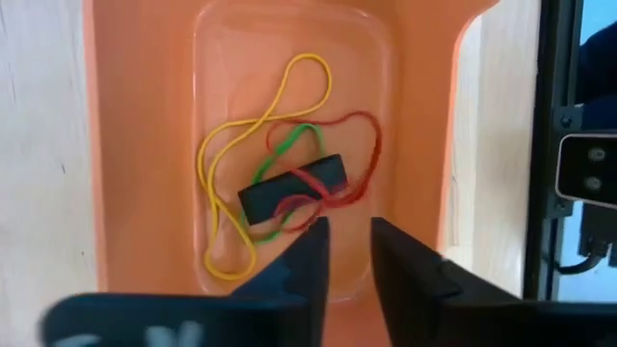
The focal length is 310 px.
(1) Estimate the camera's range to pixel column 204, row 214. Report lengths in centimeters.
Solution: 17.3 cm
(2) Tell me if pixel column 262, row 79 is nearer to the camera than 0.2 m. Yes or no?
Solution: yes
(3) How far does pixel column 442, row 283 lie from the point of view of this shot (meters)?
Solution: 0.061 m
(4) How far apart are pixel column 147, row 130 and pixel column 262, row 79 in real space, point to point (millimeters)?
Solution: 77 mm
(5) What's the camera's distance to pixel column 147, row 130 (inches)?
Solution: 4.2 in
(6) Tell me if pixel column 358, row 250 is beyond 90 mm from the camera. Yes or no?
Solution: yes
